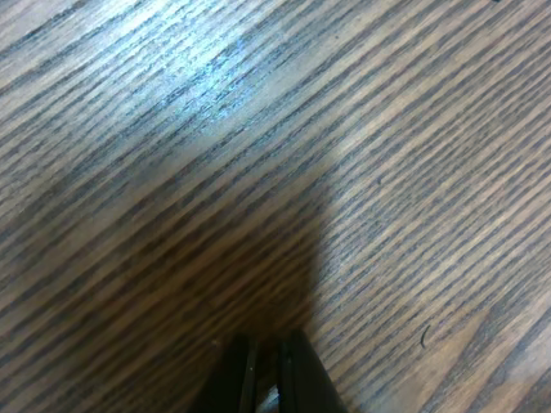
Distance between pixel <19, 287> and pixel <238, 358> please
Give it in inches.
1.9 inches

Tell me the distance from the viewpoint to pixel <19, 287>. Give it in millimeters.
Looks like 87 millimeters.

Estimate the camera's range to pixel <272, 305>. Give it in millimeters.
The camera is 97 millimeters from pixel <272, 305>.

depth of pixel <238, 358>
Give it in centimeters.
Depth: 8.0 centimeters.

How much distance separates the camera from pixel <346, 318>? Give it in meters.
It's about 0.101 meters away.

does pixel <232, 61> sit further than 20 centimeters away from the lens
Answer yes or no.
No

